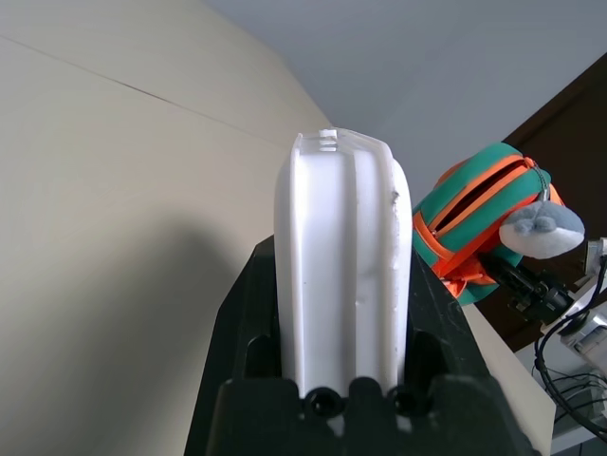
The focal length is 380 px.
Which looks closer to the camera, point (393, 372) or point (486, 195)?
point (393, 372)

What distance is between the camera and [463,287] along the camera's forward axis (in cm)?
50.4

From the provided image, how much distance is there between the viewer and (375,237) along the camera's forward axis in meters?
0.077

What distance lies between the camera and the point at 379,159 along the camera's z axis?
79 mm

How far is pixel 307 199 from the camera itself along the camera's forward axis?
7.8 cm

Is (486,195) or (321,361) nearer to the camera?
(321,361)

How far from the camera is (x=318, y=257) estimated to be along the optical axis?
0.257 feet

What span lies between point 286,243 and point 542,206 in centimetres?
43.5

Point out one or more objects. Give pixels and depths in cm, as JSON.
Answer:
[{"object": "case", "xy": [341, 237], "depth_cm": 7.8}]

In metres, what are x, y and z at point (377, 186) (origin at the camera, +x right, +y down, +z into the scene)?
(0.015, -0.009, 0.078)

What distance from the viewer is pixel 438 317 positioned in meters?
0.081

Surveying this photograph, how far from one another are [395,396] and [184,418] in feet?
0.606

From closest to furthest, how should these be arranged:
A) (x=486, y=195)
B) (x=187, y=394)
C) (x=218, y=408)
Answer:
(x=218, y=408), (x=187, y=394), (x=486, y=195)

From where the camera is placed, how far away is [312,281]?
7.8 cm

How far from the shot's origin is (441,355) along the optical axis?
72mm

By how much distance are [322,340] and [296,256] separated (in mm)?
18

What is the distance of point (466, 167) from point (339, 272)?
0.440m

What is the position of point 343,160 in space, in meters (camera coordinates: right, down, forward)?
(0.008, -0.015, 0.079)
